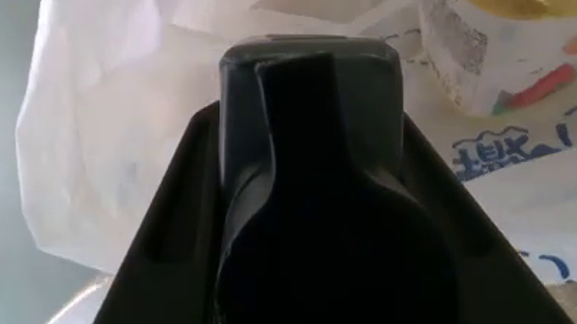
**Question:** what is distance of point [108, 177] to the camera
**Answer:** roughly 166 millimeters

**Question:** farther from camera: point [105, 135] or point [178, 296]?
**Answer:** point [105, 135]

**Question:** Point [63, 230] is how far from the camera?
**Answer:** roughly 158 millimeters

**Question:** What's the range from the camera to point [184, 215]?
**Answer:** roughly 93 millimeters

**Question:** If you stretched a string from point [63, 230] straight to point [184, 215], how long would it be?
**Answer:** roughly 87 millimeters

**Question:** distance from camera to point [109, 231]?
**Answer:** roughly 157 millimeters

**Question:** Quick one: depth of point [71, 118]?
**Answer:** roughly 163 millimeters

